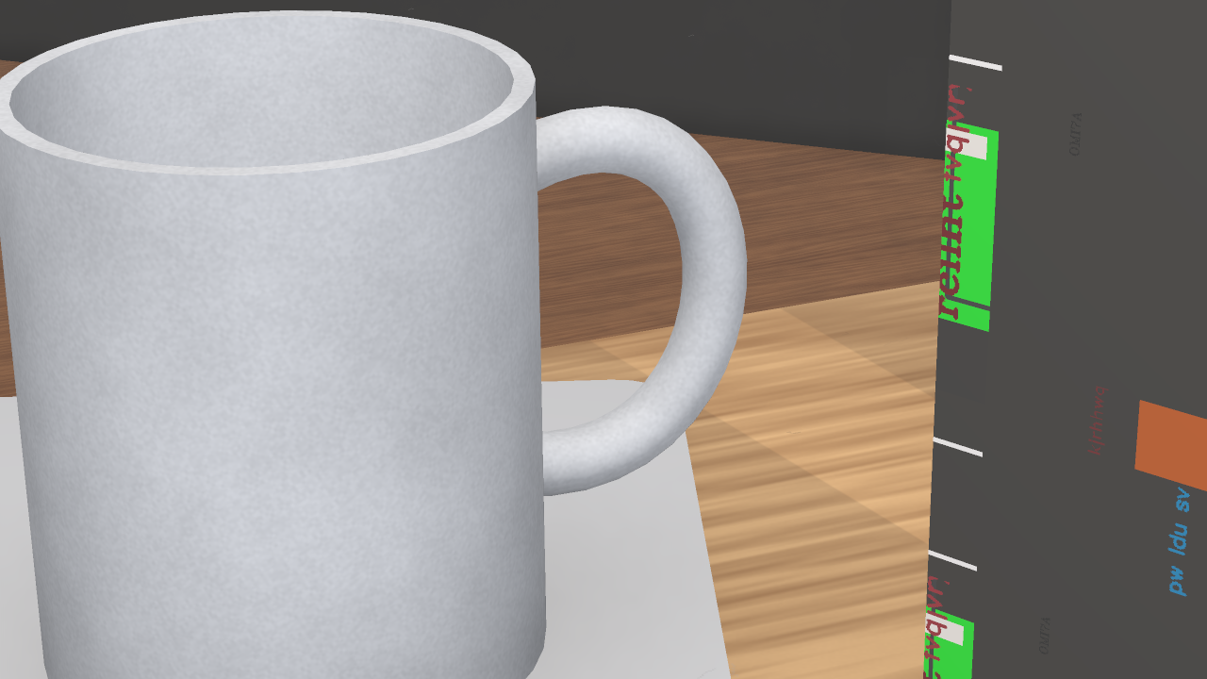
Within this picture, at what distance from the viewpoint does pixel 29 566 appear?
431mm

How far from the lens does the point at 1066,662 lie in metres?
0.282

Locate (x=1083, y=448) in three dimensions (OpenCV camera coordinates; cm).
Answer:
(4.8, 1.1, 27.2)

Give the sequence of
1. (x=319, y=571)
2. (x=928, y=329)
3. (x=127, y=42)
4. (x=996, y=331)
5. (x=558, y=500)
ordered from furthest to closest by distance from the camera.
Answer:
(x=928, y=329) > (x=558, y=500) > (x=127, y=42) > (x=319, y=571) > (x=996, y=331)

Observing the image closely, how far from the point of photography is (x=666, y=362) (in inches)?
16.44

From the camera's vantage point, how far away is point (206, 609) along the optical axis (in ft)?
1.201

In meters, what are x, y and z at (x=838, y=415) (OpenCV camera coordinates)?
(0.042, 0.014, 0.483)

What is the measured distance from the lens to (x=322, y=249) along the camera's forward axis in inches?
13.66

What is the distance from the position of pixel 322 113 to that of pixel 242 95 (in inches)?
0.49

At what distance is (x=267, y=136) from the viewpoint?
415 millimetres

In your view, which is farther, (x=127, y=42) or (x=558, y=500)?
(x=558, y=500)

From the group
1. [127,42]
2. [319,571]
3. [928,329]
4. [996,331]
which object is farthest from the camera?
[928,329]

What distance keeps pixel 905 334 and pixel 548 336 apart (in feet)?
6.314

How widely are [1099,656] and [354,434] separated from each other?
0.387ft

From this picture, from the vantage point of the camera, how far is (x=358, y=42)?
1.339 feet

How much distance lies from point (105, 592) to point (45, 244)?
0.050 m

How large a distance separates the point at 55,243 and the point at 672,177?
96 mm

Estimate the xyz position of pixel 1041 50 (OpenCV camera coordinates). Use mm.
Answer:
(42, -28, 260)

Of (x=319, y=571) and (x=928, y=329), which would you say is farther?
(x=928, y=329)

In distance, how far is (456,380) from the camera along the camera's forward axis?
36.5 centimetres

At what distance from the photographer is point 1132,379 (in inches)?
10.44

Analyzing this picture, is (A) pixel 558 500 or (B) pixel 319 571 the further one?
(A) pixel 558 500

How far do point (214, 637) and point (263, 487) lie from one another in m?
0.024
